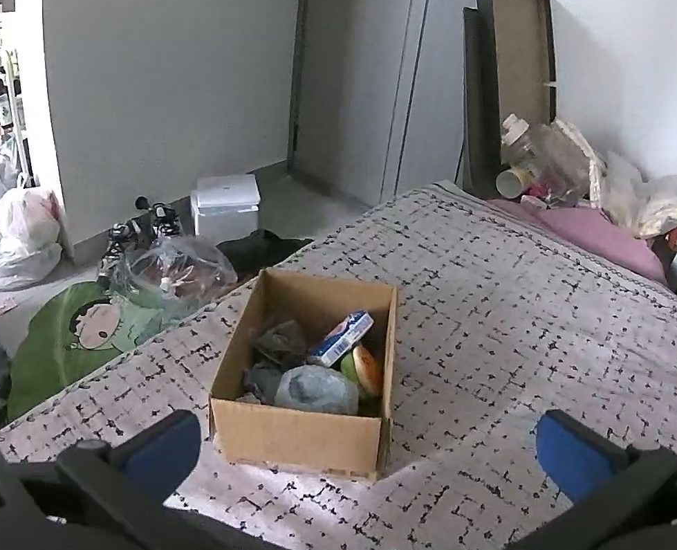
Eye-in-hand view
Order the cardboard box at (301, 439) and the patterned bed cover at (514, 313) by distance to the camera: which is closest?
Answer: That's the cardboard box.
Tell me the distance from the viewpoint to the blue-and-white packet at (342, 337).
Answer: I'd estimate 20.4 inches.
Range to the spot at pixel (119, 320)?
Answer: Estimated at 47.8 inches.
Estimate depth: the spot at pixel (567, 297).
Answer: Looks like 27.4 inches.
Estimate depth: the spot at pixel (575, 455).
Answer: It's 4.1 inches away.
